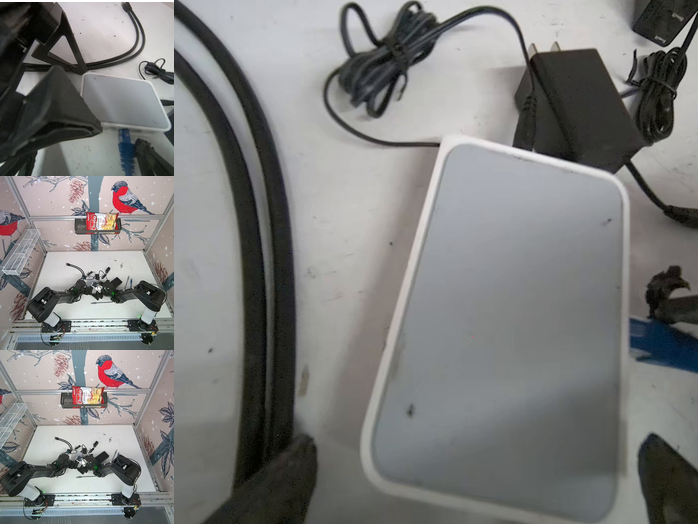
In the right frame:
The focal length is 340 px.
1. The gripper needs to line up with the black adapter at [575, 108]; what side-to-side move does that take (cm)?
Right by 4.2 cm
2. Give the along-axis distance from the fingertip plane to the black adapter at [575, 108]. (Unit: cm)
8.6 cm
